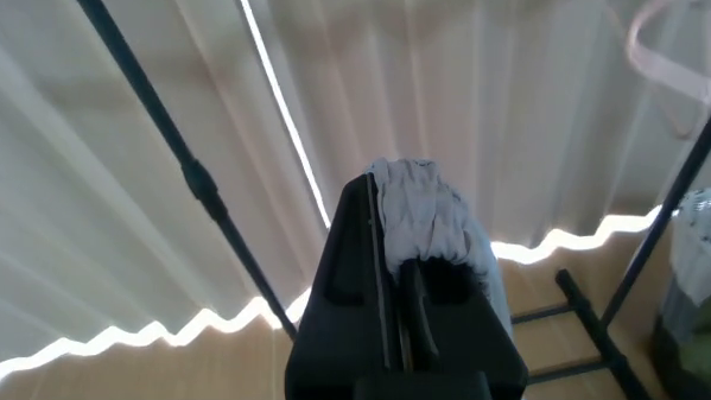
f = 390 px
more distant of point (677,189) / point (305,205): point (305,205)
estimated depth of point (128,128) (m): 0.760
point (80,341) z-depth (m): 1.226
